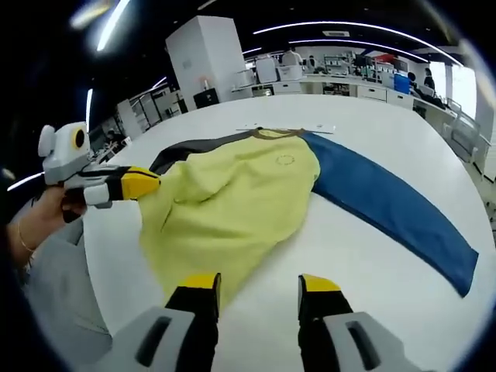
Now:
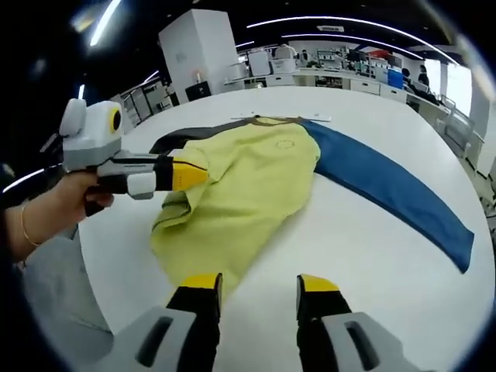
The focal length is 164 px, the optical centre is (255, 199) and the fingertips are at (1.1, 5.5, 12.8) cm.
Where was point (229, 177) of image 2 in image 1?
[225, 195]
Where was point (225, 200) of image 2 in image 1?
[220, 220]
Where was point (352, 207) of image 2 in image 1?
[349, 231]
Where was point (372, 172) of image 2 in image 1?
[373, 191]
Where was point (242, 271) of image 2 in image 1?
[233, 292]
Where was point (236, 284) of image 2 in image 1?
[231, 301]
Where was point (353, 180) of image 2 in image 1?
[352, 201]
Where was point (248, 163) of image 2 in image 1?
[245, 181]
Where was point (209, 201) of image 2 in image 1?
[203, 220]
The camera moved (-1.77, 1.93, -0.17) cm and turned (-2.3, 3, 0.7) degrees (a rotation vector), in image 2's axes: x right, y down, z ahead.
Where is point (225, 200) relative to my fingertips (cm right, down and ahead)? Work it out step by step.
Match in image 1: (220, 220)
Lens distortion: small
Without the rotation = (220, 220) rotated by (2.3, -3, -0.7) degrees = (211, 214)
Shift in x = 211 - 225 = -14 px
Pixels from centre = 211 - 255 = -44 px
Depth = (focal length × move right - pixels from centre × move ahead) / shift = (164 × (-1.77) - (-44) × (-0.17)) / (-14) = (-290.28 - 7.48) / (-14) = -297.76 / (-14) = 21.3 cm
Right of the camera = (x - centre x) × depth / focal length = (225 - 255) × 21.3 / 164 = -3.9 cm
Down from the camera = (y - centre y) × depth / focal length = (200 - 199) × 21.3 / 164 = 0.1 cm
Offset = (right, down, depth) - fingertips = (-3.9, 0.1, 21.3) - (1.1, 5.5, 12.8) = (-5.0, -5.4, 8.5) cm
If I closed now, would that point be between the fingertips? no
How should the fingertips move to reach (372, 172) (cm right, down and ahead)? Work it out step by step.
Match in image 1: (373, 191)
Lens distortion: too large to triangulate
Depth by eye ≈ 20.0 cm
Right of the camera ≈ 17.6 cm
Down from the camera ≈ -4.1 cm
Offset = (right, down, depth) - fingertips = (17.6, -4.1, 20.0) - (1.1, 5.5, 12.8) = (16.5, -9.6, 7.2) cm
If I closed now, would that point be between the fingertips? no
